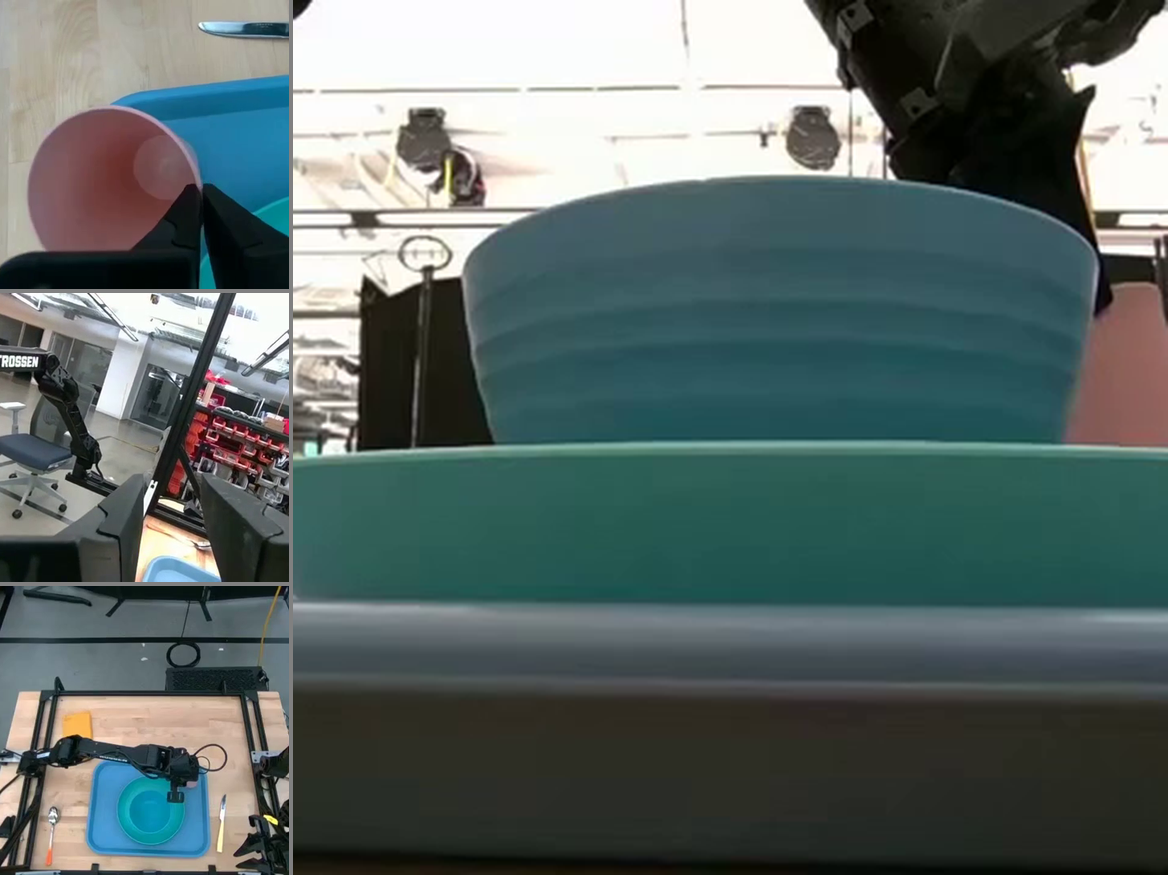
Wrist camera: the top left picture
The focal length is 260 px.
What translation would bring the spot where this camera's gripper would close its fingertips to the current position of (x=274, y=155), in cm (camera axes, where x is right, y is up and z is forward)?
(7.9, 1.2, 8.6)

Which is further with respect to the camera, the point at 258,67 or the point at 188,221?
the point at 258,67

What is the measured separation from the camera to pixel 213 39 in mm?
227

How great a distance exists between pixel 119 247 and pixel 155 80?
0.151 metres

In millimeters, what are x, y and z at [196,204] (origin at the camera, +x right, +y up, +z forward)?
(17, -20, 82)

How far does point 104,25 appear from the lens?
0.253 metres

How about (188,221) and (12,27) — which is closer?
(188,221)

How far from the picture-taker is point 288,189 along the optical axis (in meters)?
0.186

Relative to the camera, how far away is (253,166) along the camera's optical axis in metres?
0.195

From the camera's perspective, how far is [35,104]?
0.249m

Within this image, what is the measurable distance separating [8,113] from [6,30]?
89 mm

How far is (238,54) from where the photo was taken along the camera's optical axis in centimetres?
22.0

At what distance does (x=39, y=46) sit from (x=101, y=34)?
6.2cm

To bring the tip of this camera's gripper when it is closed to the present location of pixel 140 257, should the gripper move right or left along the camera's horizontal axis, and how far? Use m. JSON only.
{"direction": "left", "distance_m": 0.023}

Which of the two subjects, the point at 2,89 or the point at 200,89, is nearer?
the point at 200,89

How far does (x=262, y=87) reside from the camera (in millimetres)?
182

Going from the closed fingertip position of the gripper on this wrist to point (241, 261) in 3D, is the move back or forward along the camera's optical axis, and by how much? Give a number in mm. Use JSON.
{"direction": "back", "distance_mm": 50}

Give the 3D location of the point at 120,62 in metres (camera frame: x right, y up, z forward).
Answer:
(-0.021, 0.075, 0.241)

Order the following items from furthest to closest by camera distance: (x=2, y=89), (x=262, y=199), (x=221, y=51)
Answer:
(x=2, y=89) > (x=221, y=51) > (x=262, y=199)

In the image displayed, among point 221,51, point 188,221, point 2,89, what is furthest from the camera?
point 2,89

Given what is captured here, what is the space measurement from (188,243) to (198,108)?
0.512 feet

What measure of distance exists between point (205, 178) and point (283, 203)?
0.201 ft

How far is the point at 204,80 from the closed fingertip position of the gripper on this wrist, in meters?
0.139

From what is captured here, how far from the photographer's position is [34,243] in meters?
0.220

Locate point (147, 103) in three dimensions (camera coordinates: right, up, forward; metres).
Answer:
(0.003, 0.031, 0.199)

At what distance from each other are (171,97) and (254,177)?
3.50 inches

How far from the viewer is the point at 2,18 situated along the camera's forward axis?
278 millimetres
